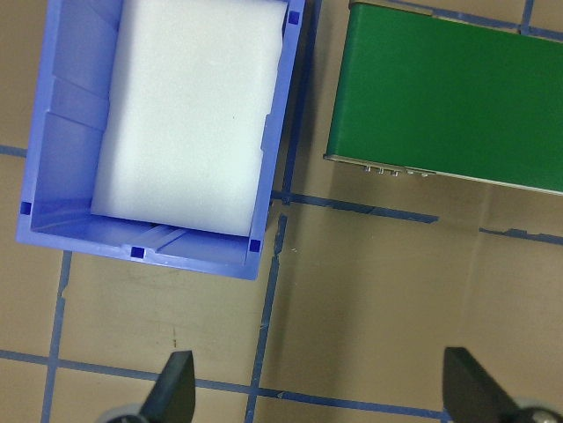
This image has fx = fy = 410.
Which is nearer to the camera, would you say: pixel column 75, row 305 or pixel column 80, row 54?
Pixel column 80, row 54.
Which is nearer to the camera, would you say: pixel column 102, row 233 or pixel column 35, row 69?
Pixel column 102, row 233.
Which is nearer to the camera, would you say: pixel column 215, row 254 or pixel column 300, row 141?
Pixel column 215, row 254.
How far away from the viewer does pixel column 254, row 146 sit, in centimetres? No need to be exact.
~44 centimeters.
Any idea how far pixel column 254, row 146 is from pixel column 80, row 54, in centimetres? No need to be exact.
~18 centimeters.
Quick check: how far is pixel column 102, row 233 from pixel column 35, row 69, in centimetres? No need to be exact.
~23 centimeters.
